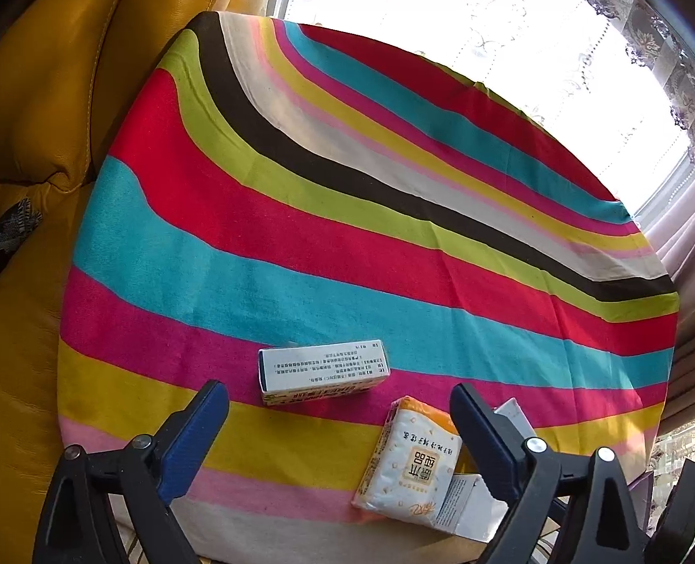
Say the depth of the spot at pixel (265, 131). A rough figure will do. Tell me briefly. About 0.25m from the camera.
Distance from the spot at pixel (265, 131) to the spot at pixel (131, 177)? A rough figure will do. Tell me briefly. Around 0.16m.
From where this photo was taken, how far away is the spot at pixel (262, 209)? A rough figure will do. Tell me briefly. 0.23m from the camera.
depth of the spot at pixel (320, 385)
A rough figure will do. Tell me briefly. Close to 0.14m.
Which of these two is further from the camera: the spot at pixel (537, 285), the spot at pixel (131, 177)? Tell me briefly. Probably the spot at pixel (537, 285).
